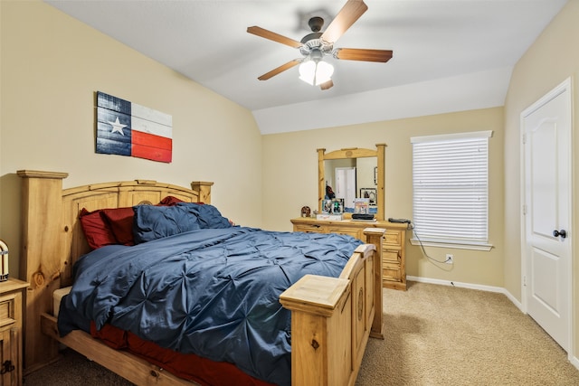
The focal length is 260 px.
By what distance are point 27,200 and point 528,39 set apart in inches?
170

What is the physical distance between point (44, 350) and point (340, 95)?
13.3ft

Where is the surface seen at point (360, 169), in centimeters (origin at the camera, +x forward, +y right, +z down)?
(407, 110, -36)

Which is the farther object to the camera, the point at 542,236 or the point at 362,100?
the point at 362,100

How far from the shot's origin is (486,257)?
3.38m

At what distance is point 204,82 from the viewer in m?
3.39

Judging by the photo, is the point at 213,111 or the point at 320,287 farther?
the point at 213,111

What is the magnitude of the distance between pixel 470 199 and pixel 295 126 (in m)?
2.79

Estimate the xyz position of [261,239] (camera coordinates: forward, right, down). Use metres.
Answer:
(2.31, -0.24, 0.41)

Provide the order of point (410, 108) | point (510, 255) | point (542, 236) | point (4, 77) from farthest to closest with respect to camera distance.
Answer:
point (410, 108) > point (510, 255) > point (542, 236) > point (4, 77)

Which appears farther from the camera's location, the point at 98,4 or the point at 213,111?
the point at 213,111

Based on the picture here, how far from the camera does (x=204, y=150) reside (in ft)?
11.5

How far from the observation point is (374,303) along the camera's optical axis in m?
2.24

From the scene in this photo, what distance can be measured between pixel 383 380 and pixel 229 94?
3648 mm

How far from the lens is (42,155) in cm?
200

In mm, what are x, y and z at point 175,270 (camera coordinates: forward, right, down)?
(1466, -631, 433)

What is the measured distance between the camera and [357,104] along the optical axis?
386 cm

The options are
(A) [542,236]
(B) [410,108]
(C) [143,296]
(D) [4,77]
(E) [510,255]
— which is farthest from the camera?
(B) [410,108]

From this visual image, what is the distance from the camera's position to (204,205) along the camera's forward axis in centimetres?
290

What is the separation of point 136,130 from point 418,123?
3.55m

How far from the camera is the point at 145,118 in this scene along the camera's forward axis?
8.93 feet

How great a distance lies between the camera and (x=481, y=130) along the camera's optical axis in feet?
11.2

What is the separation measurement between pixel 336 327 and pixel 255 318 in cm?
36
